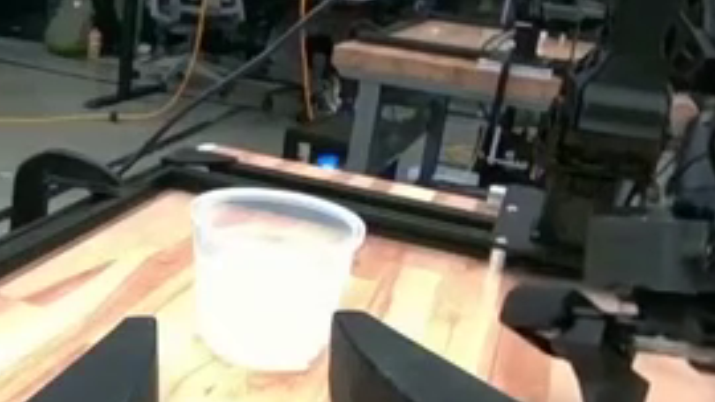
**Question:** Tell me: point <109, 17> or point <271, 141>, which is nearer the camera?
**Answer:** point <271, 141>

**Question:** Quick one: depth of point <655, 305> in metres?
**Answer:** 0.45 m

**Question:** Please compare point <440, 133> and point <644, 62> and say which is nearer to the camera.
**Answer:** point <644, 62>

